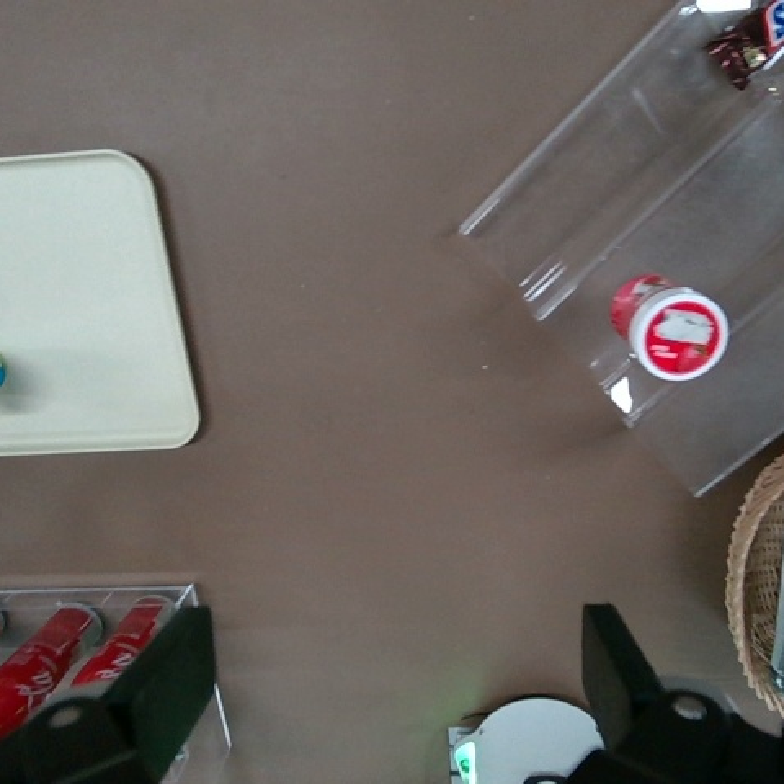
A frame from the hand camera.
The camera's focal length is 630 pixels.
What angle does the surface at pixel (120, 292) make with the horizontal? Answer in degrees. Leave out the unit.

0

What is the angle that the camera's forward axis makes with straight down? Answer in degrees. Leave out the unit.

20

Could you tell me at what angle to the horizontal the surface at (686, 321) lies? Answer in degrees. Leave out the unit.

2

